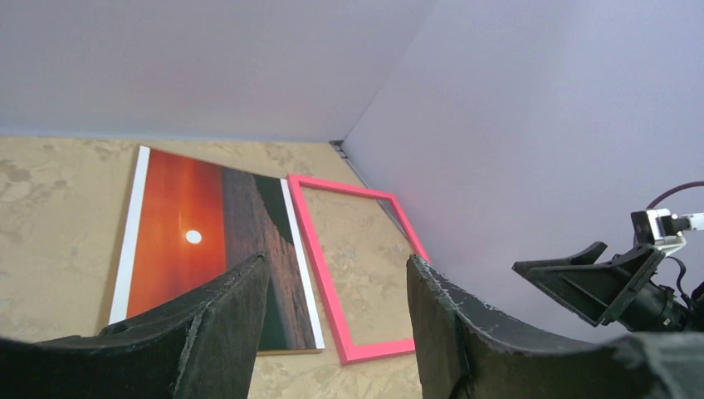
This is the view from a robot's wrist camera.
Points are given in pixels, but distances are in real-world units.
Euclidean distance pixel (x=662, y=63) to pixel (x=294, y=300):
29.7 inches
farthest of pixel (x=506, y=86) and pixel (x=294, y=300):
pixel (x=506, y=86)
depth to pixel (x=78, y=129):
23.7 inches
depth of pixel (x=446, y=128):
35.1 inches
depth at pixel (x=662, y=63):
24.0 inches
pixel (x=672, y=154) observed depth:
24.2 inches
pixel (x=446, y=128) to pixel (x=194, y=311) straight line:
34.4 inches
